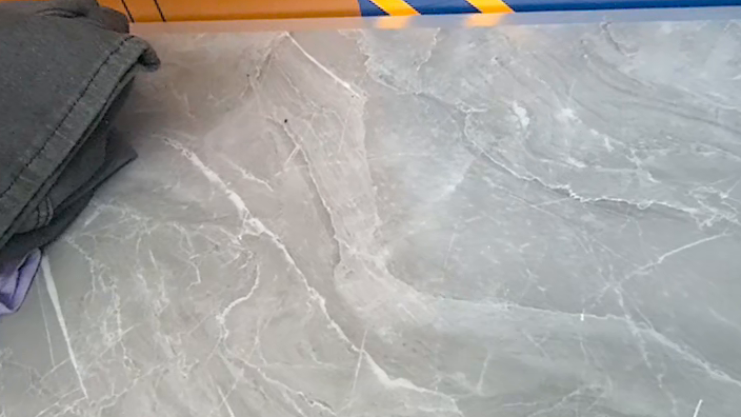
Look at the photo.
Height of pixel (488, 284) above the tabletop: 0.0 centimeters
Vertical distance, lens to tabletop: 33.7 centimeters
